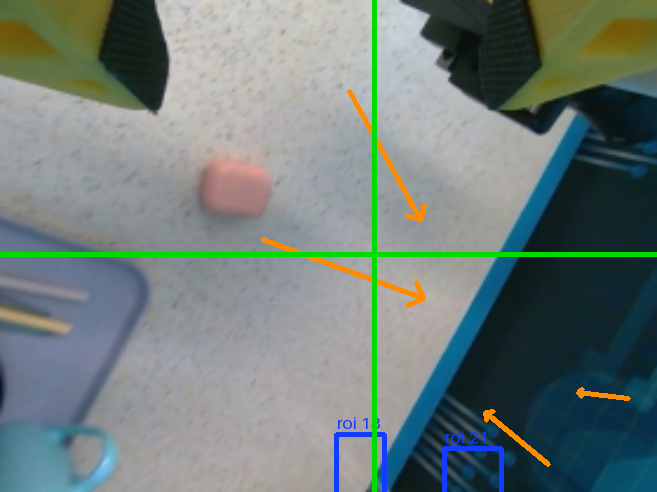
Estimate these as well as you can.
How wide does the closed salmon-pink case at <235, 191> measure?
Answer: That'd be about 5.9 centimeters.
